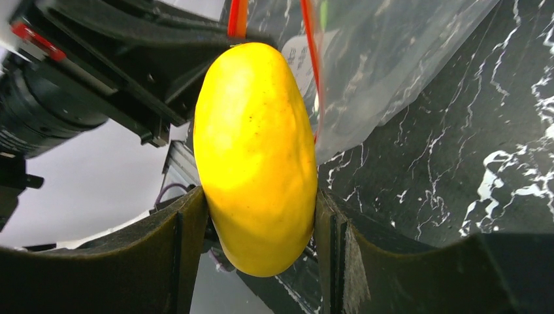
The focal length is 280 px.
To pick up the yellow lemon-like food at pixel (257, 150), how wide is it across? 5.2 centimeters
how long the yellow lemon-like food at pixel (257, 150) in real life 10.5 centimeters
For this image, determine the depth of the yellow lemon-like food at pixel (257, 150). 11.1 centimeters
